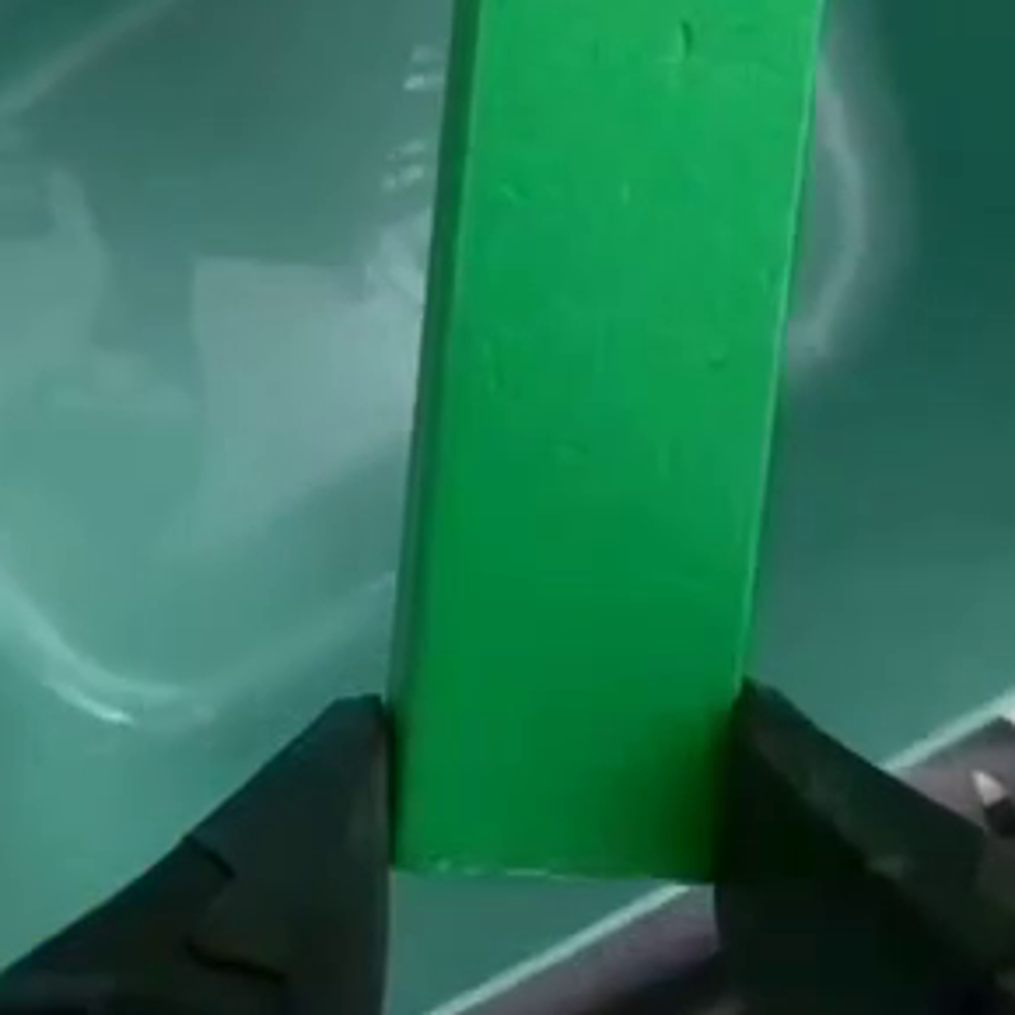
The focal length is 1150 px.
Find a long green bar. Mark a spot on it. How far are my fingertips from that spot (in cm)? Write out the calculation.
Where the fingertips would meet: pixel (528, 752), depth ~ 10.9 cm
Long green bar: pixel (638, 29), depth ~ 8.5 cm
Ahead = object depth - fingertip depth = 8.5 - 10.9 = -2.4 cm
Right of the fingertips ~ 0.6 cm
Down from the fingertips ~ -5.8 cm
Straight-line distance = sqrt(ahead**2 + right**2 + down**2) = sqrt((-2.4)**2 + 0.6**2 + (-5.8)**2) = 6.3 cm
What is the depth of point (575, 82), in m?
0.085
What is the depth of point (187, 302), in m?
0.190
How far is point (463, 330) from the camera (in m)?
0.088
